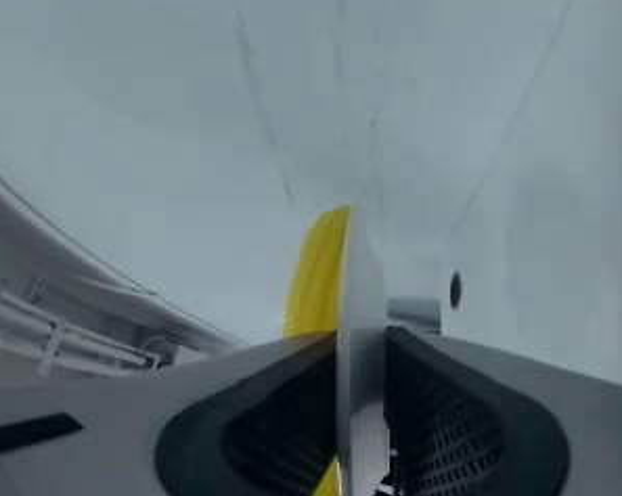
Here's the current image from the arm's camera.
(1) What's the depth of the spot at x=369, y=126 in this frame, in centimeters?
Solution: 35.8cm
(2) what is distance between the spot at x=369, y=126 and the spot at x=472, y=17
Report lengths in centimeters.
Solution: 17.6cm
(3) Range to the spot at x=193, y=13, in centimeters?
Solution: 26.7cm
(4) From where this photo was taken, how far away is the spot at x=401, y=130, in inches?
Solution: 13.9in
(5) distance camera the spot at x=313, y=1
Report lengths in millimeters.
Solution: 232mm
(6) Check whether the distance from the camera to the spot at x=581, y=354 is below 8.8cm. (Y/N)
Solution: N
